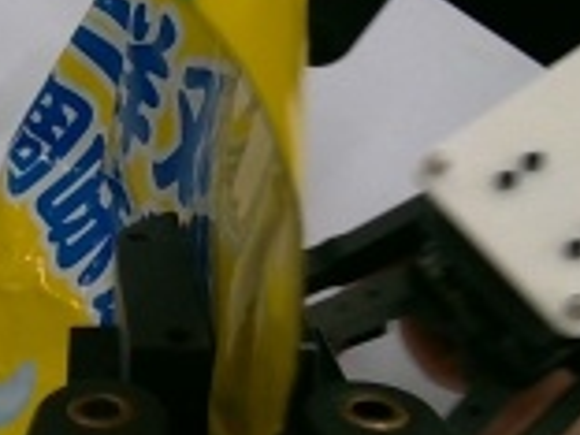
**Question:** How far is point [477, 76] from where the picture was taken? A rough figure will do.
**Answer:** 22 inches

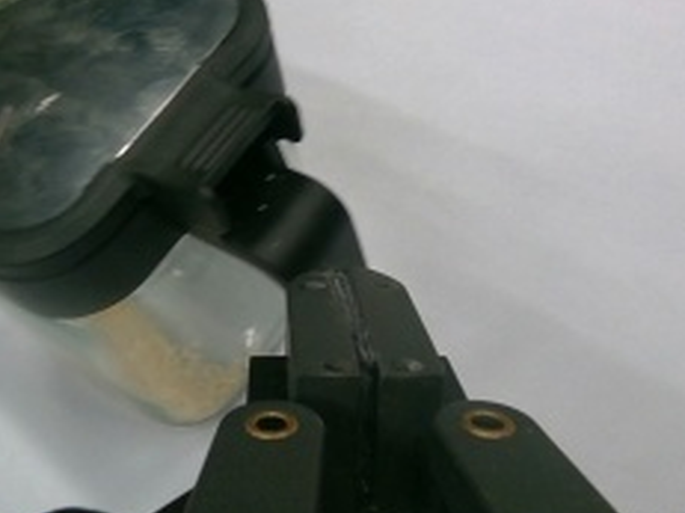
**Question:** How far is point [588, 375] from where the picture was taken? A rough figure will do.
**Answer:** 6 inches

